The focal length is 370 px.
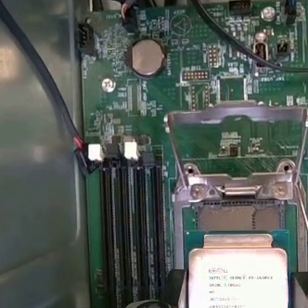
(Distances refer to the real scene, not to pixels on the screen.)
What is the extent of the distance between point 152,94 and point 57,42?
0.057 meters

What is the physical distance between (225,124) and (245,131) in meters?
0.013

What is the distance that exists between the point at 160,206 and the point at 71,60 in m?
0.098

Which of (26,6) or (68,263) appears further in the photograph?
(68,263)

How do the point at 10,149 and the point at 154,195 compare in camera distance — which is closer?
the point at 10,149

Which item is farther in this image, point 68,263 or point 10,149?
point 68,263

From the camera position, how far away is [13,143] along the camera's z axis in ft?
0.544

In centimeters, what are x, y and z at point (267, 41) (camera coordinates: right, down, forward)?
(6.5, -6.4, 20.5)

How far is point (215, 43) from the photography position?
0.212 m

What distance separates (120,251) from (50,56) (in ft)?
0.372

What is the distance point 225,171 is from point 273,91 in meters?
0.053

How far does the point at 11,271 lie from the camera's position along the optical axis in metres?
0.160

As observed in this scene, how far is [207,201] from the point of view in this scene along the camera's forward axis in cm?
20.5

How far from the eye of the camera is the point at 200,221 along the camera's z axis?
0.668ft

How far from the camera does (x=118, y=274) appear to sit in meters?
0.219

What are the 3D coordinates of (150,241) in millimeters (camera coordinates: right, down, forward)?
(-2, 52, 216)

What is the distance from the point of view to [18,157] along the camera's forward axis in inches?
6.66

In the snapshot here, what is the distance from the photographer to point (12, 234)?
162 millimetres

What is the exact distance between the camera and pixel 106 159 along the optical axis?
21.1cm

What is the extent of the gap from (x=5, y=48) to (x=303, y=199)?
0.534 feet

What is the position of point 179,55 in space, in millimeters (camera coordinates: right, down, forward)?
(15, -57, 217)
